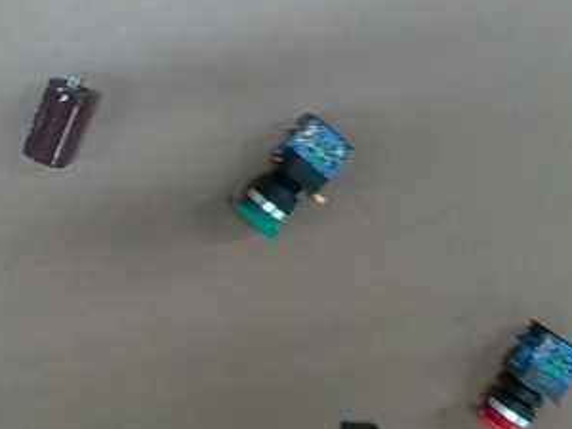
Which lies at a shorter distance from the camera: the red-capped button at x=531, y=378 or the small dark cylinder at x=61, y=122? The small dark cylinder is closer to the camera.
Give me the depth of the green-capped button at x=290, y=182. I'd estimate 475 millimetres.
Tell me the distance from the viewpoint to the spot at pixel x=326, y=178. I'd estimate 471 millimetres.
